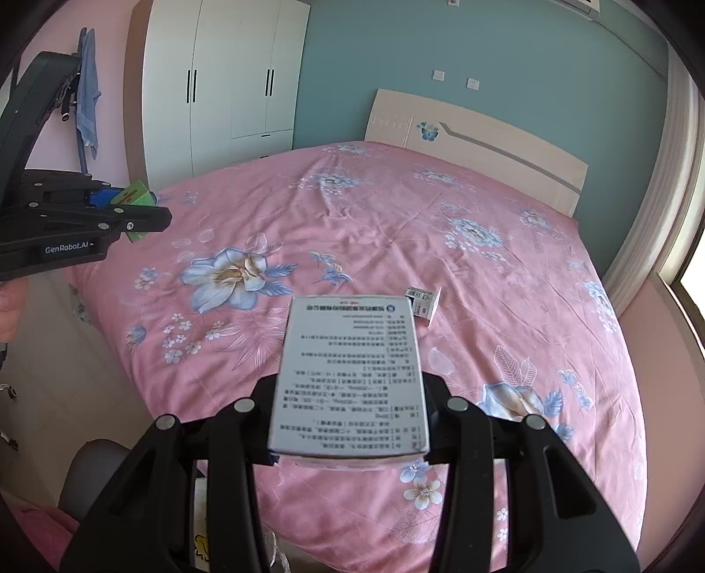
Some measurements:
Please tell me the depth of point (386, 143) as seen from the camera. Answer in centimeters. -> about 200.0 centimeters
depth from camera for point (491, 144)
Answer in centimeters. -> about 159.1 centimeters
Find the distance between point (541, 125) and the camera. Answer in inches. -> about 52.3 inches
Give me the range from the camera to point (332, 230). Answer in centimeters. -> about 71.8 centimeters
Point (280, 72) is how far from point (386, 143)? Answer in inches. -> about 49.4 inches
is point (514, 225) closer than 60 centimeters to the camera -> nope
